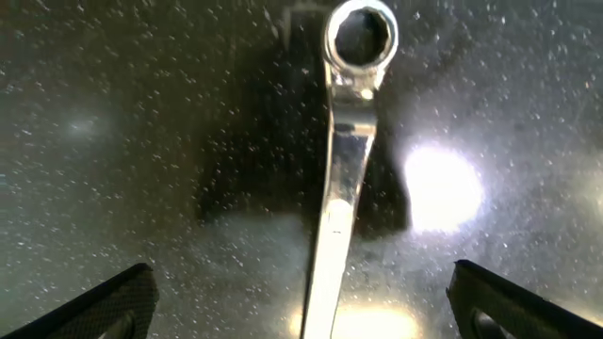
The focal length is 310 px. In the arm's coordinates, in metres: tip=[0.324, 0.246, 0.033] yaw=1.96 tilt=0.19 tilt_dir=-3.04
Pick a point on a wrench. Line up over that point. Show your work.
Wrench: at (344, 161)
Going straight down, the gripper lands at: (296, 242)
Gap right in the picture ≈ 0.016 m
Gap up in the picture ≈ 0.037 m
Picture right, in the arm's axes = (cos(yaw), sin(yaw)) = (cos(1.96), sin(1.96)) = (-0.379, 0.925)
Picture up, in the arm's axes = (-sin(yaw), cos(yaw)) = (-0.925, -0.379)
Move = gap right · picture right + gap up · picture up = 0.016 · (-0.379, 0.925) + 0.037 · (-0.925, -0.379) = (-0.040, 0.001) m
Target = tip + move = (0.324, 0.246) + (-0.040, 0.001) = (0.284, 0.247) m
Distance to move = √((-0.040)² + 0.001²) = 0.040 m
Already lined up (within 0.02 m)? 0.040 ≥ 0.02, so no
